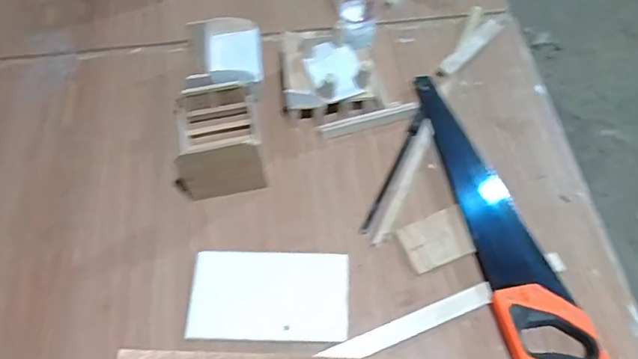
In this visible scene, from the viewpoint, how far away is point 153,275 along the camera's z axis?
0.747 meters

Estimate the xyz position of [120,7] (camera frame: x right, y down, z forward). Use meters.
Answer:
(-0.393, -0.343, 1.044)

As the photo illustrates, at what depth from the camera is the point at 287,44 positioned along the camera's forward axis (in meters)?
0.840

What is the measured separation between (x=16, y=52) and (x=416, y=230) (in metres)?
0.810

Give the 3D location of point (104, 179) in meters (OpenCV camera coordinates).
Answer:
(-0.341, 0.001, 0.836)

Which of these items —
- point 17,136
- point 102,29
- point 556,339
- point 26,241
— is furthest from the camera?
point 102,29

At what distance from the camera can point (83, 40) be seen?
3.313 feet

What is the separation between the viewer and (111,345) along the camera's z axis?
0.698 meters

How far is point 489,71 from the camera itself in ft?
3.024

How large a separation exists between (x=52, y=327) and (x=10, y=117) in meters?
0.405

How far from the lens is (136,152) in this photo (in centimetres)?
85.6

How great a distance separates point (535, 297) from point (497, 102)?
0.364 m

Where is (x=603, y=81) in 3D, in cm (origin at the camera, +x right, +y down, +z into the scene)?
(98.8, -33.9, 182.3)

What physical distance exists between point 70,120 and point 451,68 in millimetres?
658

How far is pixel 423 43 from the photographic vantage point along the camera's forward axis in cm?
96.4

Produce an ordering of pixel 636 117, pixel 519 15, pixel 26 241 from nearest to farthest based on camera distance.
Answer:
pixel 26 241
pixel 636 117
pixel 519 15

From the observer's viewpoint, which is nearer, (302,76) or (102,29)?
(302,76)

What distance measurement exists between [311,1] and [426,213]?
49.9 centimetres

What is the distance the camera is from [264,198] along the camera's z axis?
2.649ft

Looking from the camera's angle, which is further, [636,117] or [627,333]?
[636,117]

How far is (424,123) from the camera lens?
85.5 centimetres

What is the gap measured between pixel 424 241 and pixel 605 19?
60.07 inches
